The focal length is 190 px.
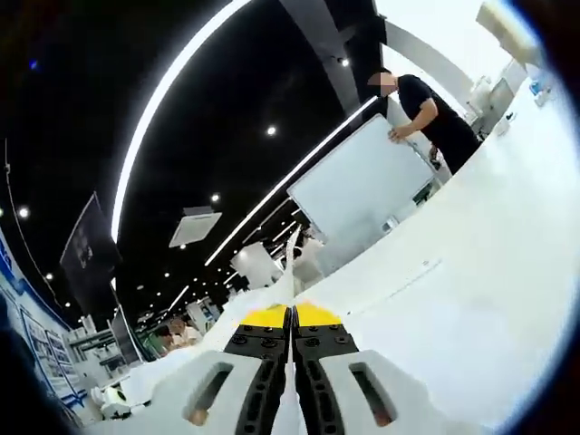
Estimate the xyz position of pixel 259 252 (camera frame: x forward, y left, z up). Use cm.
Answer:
(577.7, 94.4, -98.9)

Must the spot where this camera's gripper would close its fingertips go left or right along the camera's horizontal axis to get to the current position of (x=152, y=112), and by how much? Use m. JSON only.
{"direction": "left", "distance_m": 1.220}

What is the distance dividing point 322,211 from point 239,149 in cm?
218.4

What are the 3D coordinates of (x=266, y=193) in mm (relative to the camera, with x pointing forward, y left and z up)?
(4584, 569, 648)

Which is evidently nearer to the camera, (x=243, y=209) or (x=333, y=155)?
(x=333, y=155)

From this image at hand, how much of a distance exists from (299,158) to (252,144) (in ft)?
4.823

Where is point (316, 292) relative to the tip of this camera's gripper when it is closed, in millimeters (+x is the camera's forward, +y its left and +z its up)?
(719, -112, -282)

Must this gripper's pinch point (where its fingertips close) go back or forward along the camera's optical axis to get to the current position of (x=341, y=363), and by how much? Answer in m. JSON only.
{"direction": "back", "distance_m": 0.066}

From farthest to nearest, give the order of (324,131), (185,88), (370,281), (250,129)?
(324,131) → (250,129) → (185,88) → (370,281)

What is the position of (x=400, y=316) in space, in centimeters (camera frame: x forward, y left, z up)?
(22.8, -16.6, -14.6)

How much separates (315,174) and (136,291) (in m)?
5.723

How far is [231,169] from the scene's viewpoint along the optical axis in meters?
3.145

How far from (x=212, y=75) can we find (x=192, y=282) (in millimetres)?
5708

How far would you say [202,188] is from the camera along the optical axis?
120.62 inches

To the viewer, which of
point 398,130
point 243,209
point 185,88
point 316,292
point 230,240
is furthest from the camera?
point 230,240

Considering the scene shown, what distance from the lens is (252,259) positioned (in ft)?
18.746

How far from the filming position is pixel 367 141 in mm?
1170

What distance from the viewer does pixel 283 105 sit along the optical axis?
8.408 feet

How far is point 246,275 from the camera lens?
5593 mm

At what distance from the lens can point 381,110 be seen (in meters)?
4.262

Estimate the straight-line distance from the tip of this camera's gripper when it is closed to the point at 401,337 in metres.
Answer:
0.172

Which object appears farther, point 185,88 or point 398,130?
point 185,88

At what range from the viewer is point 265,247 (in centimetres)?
582.8

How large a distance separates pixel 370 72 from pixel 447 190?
3.620 meters

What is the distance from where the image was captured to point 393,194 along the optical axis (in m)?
1.111

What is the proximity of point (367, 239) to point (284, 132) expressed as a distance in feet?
9.127

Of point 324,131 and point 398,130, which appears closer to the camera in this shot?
point 398,130
